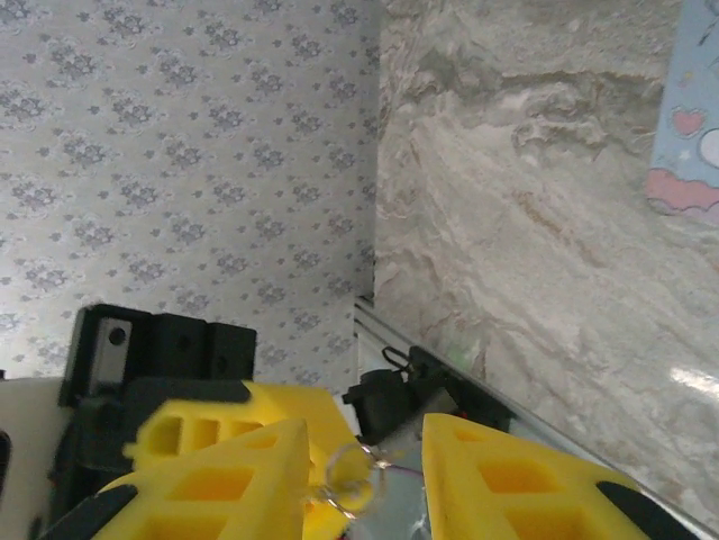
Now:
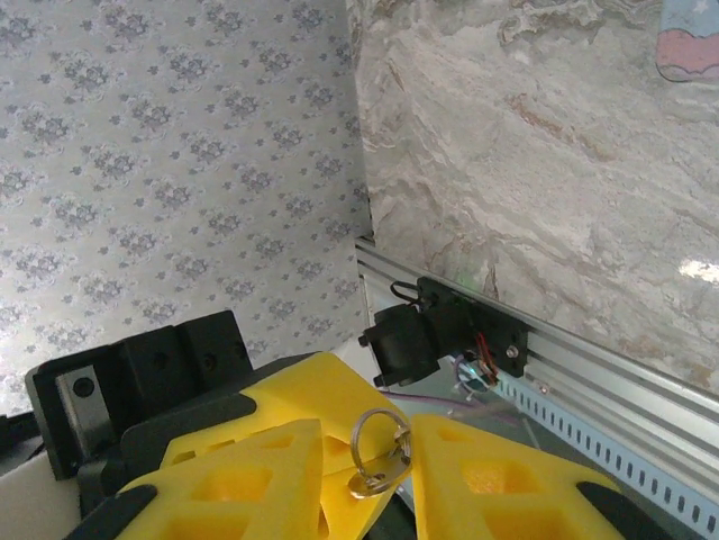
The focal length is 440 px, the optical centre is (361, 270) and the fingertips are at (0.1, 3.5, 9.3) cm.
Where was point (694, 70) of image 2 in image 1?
[677, 207]
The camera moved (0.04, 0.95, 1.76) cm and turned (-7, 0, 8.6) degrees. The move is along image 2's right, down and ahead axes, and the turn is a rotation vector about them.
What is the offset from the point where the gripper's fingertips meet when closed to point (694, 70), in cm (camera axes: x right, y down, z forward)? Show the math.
In image 1: (677, 207)
Lens distortion: small
With the camera's turn undone = (677, 207) rotated by (7, 0, -8.6) degrees = (670, 102)
Shift in y = 102 − 70 = 32 px
Pixels from centre = 102 − 270 = -168 px
Depth = (focal length × move down − pixels from centre × move ahead) ÷ shift = (440 × 0.95 − (-168) × 1.76) ÷ 32 = (418 − (-295.68)) ÷ 32 = 713.68 ÷ 32 = 22.3 cm
Right of the camera ≈ 17.1 cm
Down from the camera ≈ -10.3 cm
From the fingertips = (right, down, depth) − fingertips = (17.1, -10.3, 22.3) − (0.1, 3.5, 9.3) = (17.0, -13.8, 13.0) cm
Would the fingertips close on that exact spot? no
